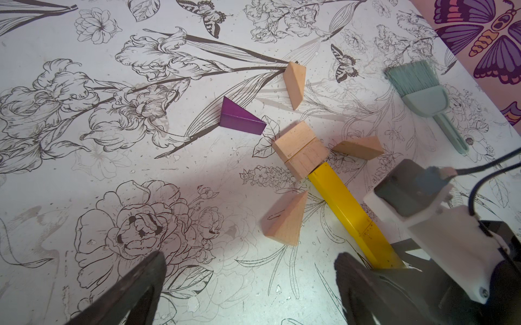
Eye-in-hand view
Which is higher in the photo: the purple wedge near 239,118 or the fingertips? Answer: the purple wedge near 239,118
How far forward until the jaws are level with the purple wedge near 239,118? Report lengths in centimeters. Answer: 16.0 centimeters
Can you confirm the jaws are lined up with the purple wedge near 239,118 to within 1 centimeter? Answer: no
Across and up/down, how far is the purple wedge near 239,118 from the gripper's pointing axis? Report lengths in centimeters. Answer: left: 1.5 centimeters, then up: 2.8 centimeters
